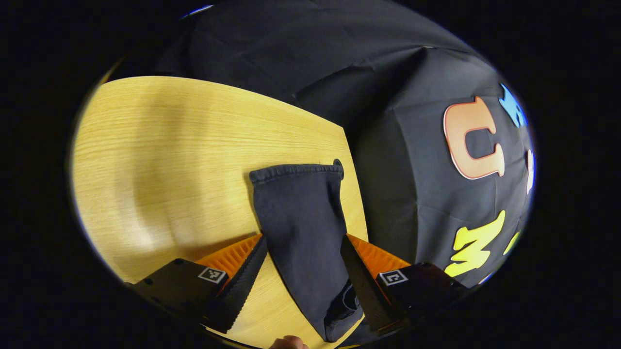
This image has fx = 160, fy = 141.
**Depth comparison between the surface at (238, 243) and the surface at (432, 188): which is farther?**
surface at (432, 188)

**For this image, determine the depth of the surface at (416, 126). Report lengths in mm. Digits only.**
357

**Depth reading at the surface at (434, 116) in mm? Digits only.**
317

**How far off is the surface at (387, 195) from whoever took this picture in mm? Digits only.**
429

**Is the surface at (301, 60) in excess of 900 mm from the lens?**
no

